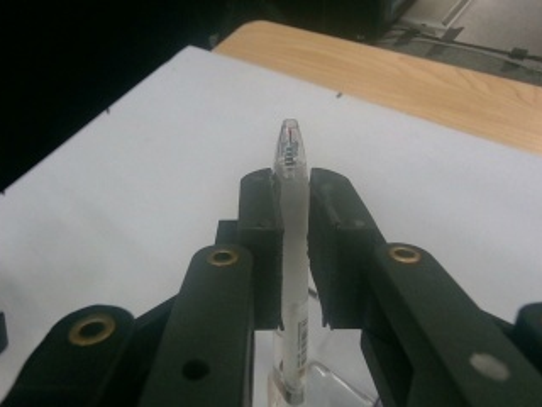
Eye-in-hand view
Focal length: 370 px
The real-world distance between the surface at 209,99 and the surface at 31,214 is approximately 0.189 m.
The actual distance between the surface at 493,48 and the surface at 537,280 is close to 1.524 m.
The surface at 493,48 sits 1.406 m from the camera.
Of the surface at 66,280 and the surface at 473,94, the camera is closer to the surface at 66,280.
